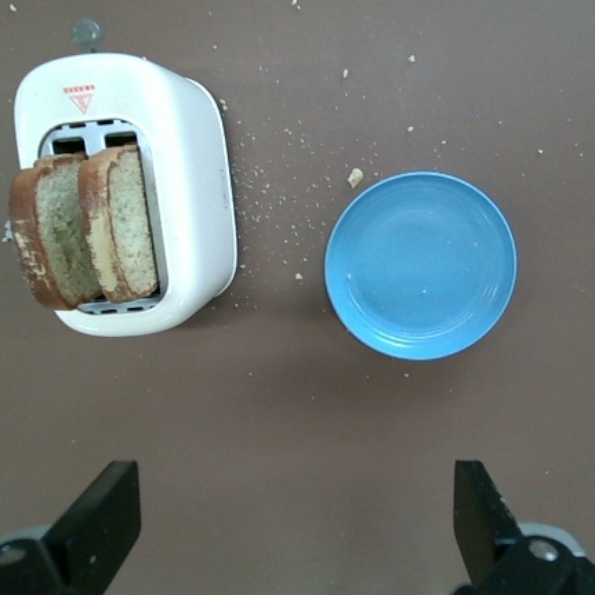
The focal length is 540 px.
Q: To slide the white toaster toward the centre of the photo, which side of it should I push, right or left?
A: left
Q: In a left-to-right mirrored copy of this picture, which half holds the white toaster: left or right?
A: right
